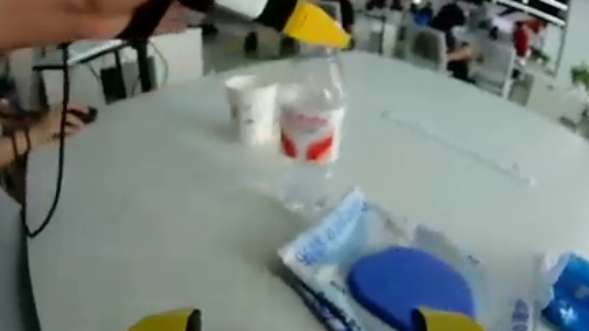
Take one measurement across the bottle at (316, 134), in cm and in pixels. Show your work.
True size ≈ 4.8 cm
Opposite edges: (280, 134), (340, 134)
Size in pixels = 340 - 280 = 60 px
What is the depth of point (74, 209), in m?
0.26
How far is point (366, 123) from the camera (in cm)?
47.4
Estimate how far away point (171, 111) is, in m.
0.49
